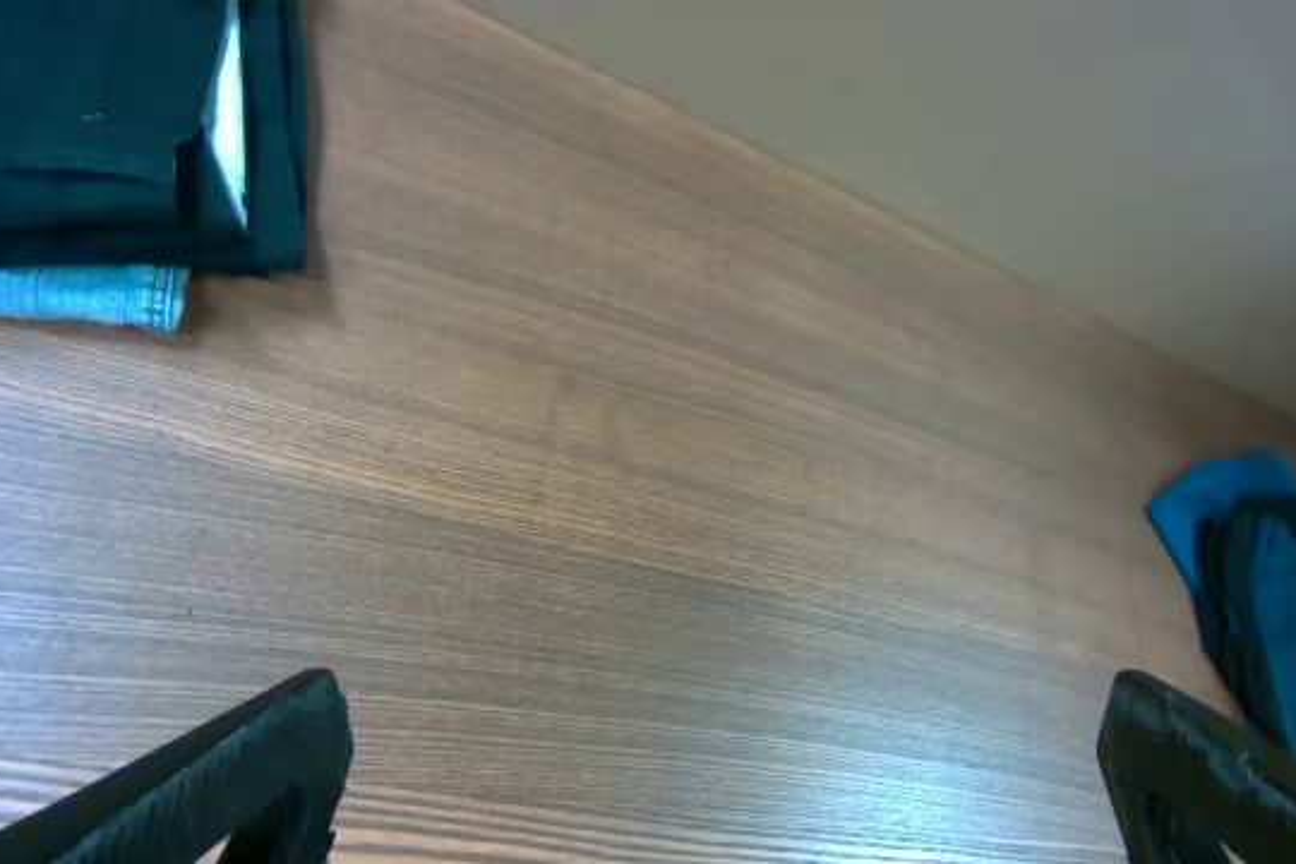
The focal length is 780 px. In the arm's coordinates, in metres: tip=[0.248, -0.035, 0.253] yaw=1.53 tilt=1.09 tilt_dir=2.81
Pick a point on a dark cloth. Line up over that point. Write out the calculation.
Dark cloth: pixel (92, 183)
Where the gripper would land: (380, 847)
Error right in the image ≈ -0.160 m
Error up in the image ≈ 0.204 m
Image right, in the arm's axes = (cos(yaw), sin(yaw)) = (cos(1.53), sin(1.53)) = (0.041, 0.999)
Image up, in the arm's axes = (-sin(yaw), cos(yaw)) = (-0.999, 0.041)
Move = error right × image right + error up × image up = -0.160 × (0.041, 0.999) + 0.204 × (-0.999, 0.041) = (-0.210, -0.151) m
Goal = tip + move = (0.248, -0.035) + (-0.210, -0.151) = (0.038, -0.186) m
Length of the move = √((-0.210)² + (-0.151)²) = 0.259 m
Lined up already (within 0.02 m)? 0.259 ≥ 0.02, so no
